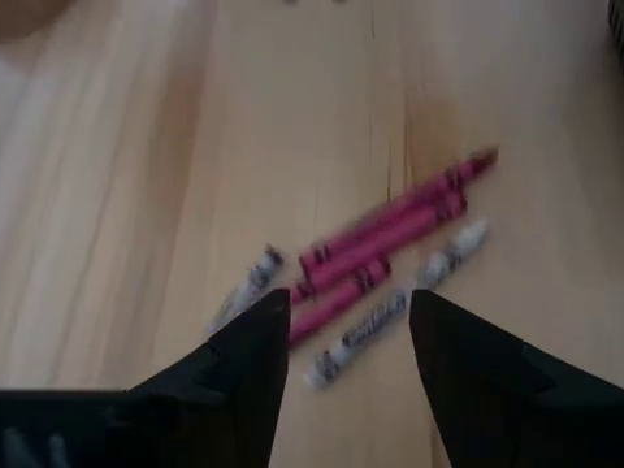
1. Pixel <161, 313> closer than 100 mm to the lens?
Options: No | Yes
No
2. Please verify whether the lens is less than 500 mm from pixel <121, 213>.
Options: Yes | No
Yes
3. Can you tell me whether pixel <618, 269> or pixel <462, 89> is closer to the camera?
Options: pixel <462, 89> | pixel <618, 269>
pixel <618, 269>
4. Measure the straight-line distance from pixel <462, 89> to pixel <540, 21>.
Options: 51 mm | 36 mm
51 mm
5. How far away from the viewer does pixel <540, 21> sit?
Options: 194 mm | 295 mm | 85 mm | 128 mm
194 mm
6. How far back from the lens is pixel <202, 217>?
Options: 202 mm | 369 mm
202 mm
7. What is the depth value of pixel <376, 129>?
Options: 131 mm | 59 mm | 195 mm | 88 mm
195 mm
